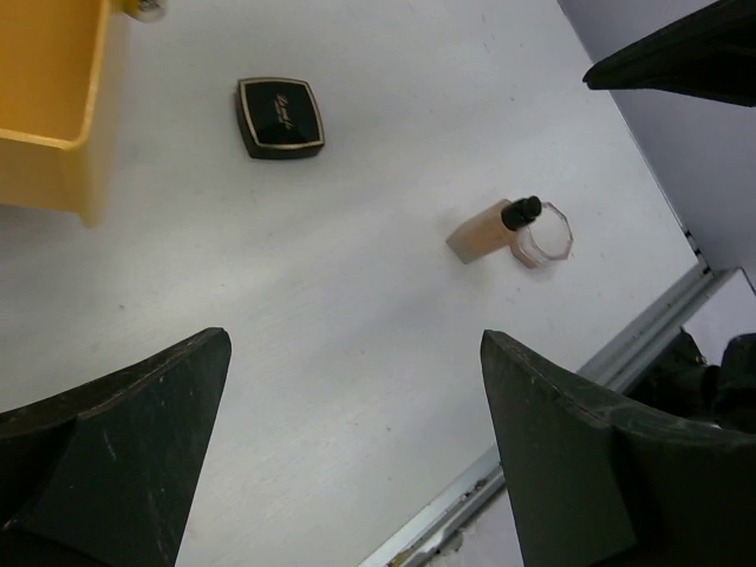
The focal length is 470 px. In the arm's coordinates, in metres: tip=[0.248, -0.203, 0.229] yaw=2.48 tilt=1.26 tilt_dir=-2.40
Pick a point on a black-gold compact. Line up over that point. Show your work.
Black-gold compact: pixel (277, 109)
Spot straight below the gripper: (227, 397)
Offset right in the picture ≈ 0.009 m
Offset up in the picture ≈ 0.230 m
Picture right, in the arm's axes = (cos(yaw), sin(yaw)) = (cos(2.48), sin(2.48)) = (-0.789, 0.614)
Picture up, in the arm's axes = (-sin(yaw), cos(yaw)) = (-0.614, -0.789)
Move = offset right * picture right + offset up * picture up = 0.009 * (-0.789, 0.614) + 0.230 * (-0.614, -0.789) = (-0.148, -0.176) m
Goal = tip + move = (0.248, -0.203) + (-0.148, -0.176) = (0.100, -0.379) m
Distance to move = sqrt((-0.148)^2 + (-0.176)^2) = 0.230 m
Already lined up (within 0.02 m)? 0.230 >= 0.02, so no
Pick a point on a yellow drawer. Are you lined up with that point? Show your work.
Yellow drawer: pixel (62, 46)
Spot straight below the gripper: (227, 397)
Offset right in the picture ≈ -0.147 m
Offset up in the picture ≈ 0.241 m
Picture right, in the arm's axes = (cos(yaw), sin(yaw)) = (cos(2.48), sin(2.48)) = (-0.789, 0.614)
Picture up, in the arm's axes = (-sin(yaw), cos(yaw)) = (-0.614, -0.789)
Move = offset right * picture right + offset up * picture up = -0.147 * (-0.789, 0.614) + 0.241 * (-0.614, -0.789) = (-0.032, -0.280) m
Goal = tip + move = (0.248, -0.203) + (-0.032, -0.280) = (0.216, -0.483) m
Distance to move = sqrt((-0.032)^2 + (-0.280)^2) = 0.282 m
Lined up (within 0.02 m)? 0.282 >= 0.02, so no
